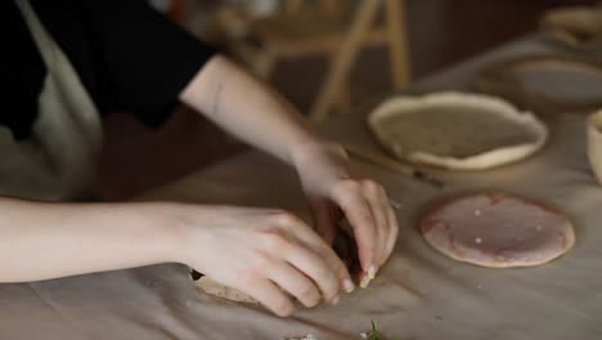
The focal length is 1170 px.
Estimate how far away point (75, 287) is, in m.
1.060
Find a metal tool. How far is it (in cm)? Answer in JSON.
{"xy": [394, 165], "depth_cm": 123.5}
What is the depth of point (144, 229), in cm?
103.3
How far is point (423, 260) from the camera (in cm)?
108.5
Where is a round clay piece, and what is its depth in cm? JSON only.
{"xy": [498, 231], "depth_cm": 111.2}
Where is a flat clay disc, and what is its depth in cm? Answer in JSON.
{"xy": [456, 130], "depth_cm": 130.6}
